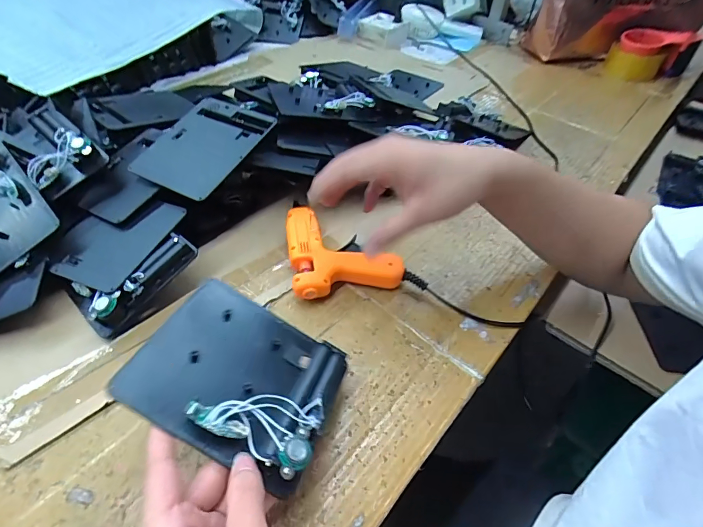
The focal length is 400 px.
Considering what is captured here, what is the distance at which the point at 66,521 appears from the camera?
0.867 ft

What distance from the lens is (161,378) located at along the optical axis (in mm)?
257

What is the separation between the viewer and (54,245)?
38.7cm

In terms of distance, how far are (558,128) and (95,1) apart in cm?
80.1

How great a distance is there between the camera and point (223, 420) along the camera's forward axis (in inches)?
9.73

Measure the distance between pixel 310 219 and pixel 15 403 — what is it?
297 mm

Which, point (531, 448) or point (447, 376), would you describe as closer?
point (447, 376)

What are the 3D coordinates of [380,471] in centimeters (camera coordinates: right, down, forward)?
(2.1, 15.5, 29.5)

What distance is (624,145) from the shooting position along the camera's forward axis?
2.126 feet

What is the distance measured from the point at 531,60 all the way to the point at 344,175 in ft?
2.453

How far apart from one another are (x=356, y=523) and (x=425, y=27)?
1005mm

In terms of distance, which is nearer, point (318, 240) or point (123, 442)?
point (123, 442)

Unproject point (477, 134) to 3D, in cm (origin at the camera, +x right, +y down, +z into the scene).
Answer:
(18.6, -18.9, 58.1)

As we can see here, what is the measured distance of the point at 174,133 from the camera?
453 mm

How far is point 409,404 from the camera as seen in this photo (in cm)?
33.1

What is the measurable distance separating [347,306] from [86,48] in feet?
1.833

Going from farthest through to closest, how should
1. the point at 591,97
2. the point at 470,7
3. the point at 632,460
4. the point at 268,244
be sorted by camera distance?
the point at 470,7 → the point at 591,97 → the point at 268,244 → the point at 632,460

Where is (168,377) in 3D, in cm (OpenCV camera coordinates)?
(-12.0, 7.5, 25.9)

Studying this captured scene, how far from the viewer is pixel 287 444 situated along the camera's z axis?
0.248m

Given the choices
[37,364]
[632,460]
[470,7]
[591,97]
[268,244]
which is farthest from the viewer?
[470,7]

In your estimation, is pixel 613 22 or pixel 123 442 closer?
pixel 123 442

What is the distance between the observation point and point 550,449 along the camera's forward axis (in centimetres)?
45.8

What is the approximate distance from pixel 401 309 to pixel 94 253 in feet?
0.995
